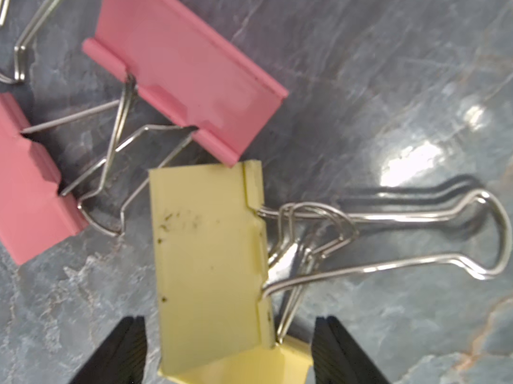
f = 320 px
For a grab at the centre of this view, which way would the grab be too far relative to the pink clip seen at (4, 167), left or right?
Right.

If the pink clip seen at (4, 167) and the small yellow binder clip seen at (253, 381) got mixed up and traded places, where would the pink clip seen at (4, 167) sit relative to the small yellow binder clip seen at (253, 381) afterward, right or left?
Right.

